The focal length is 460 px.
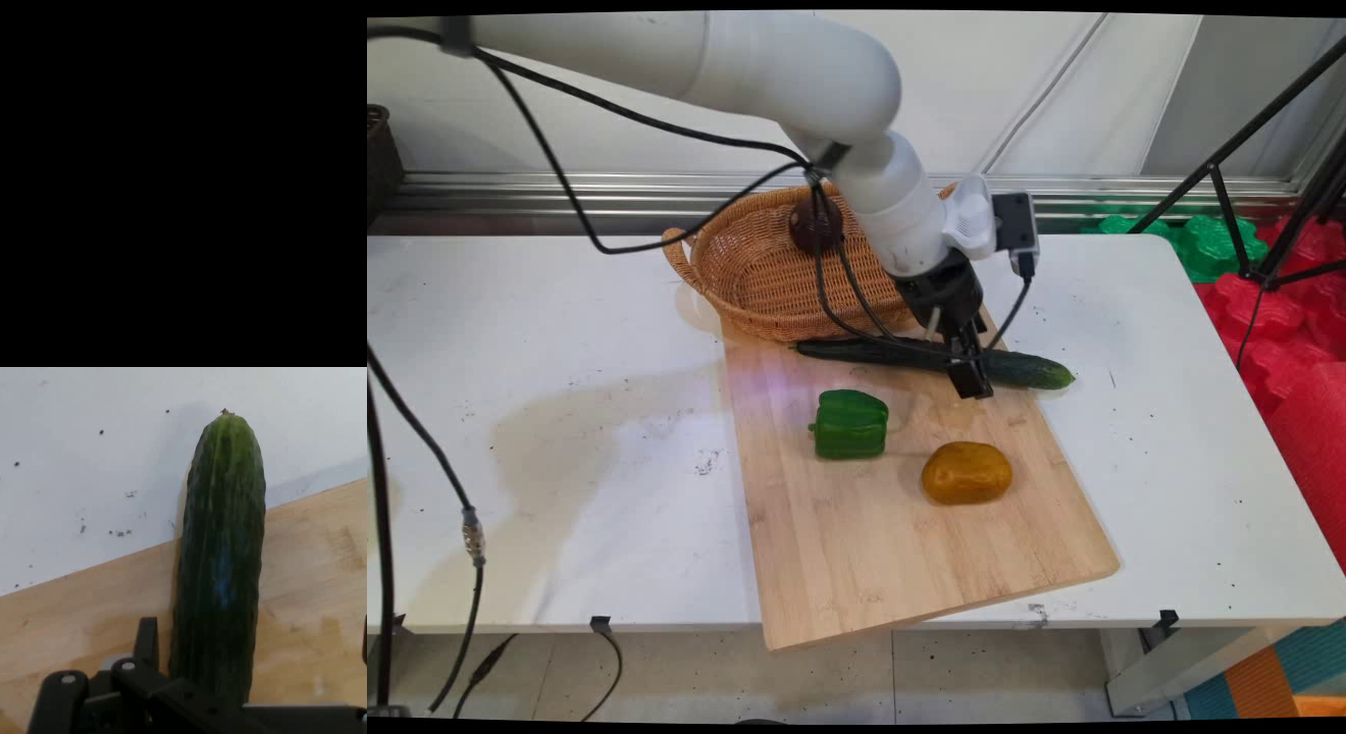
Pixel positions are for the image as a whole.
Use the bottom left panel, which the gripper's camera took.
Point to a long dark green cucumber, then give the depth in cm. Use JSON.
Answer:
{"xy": [222, 558], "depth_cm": 21.8}

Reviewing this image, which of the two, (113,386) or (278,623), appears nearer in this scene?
(278,623)

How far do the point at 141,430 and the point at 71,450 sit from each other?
46mm

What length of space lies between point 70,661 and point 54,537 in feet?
0.254

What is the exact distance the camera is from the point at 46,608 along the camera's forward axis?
10.25 inches

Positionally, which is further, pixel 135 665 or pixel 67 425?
pixel 67 425

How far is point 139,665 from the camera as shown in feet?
0.421

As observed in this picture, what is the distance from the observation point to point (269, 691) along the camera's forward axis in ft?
0.787

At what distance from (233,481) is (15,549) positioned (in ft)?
0.473

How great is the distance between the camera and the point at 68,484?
0.290m

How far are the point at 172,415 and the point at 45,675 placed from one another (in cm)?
17.3

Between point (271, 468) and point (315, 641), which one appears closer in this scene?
point (315, 641)

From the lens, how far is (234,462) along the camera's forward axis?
0.231 metres

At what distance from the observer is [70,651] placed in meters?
0.254

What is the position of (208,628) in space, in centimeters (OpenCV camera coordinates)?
(1.1, 3.6, 21.2)

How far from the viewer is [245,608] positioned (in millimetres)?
216

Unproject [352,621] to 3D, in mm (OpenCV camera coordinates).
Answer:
(87, 37, 243)

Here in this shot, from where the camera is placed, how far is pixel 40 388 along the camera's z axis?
0.306 m
